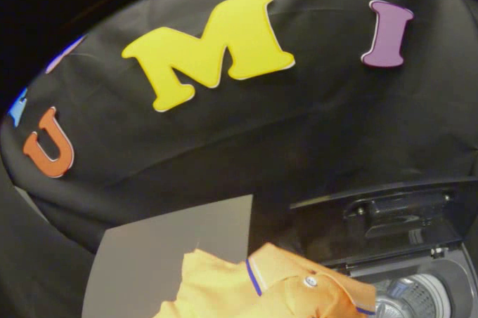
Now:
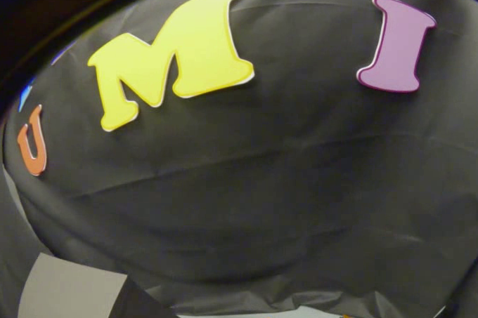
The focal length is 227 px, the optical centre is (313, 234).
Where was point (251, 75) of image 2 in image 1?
[292, 63]
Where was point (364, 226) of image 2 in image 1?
[374, 164]
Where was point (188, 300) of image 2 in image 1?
hidden
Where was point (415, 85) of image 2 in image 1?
[401, 61]
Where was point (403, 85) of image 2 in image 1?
[393, 62]
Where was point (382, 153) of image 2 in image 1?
[381, 109]
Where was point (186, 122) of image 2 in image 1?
[237, 98]
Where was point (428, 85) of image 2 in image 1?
[410, 61]
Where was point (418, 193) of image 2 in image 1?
[412, 135]
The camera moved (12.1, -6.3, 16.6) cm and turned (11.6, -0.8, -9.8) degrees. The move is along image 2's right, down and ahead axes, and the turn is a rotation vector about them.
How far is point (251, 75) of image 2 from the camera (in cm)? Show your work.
In image 1: (292, 63)
Lens distortion: too large to triangulate
Estimated depth ≈ 26.4 cm
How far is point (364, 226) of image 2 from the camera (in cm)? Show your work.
In image 1: (374, 164)
Lens distortion: too large to triangulate
Estimated depth ≈ 65.2 cm
